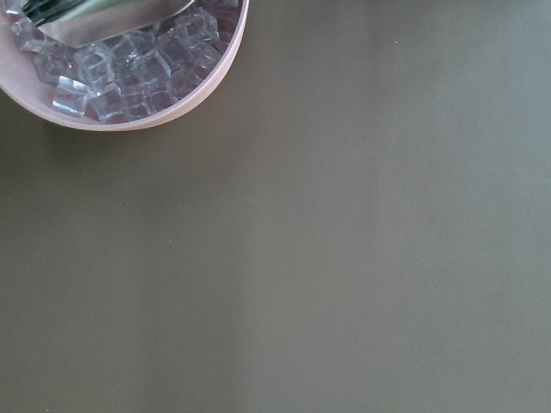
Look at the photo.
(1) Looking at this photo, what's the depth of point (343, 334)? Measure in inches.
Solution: Measured from the camera, point (343, 334) is 13.8 inches away.
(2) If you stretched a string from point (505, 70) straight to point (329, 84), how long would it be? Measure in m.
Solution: In the real scene, point (505, 70) and point (329, 84) are separated by 0.153 meters, point to point.
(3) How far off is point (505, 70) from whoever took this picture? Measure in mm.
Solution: The distance from the camera to point (505, 70) is 345 millimeters.
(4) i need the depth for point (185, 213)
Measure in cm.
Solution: Point (185, 213) lies at roughly 35.9 centimeters from the camera.
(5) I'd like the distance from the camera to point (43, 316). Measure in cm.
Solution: Seen from the camera, point (43, 316) lies at a depth of 36.6 centimeters.
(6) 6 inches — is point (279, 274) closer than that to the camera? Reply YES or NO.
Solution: NO
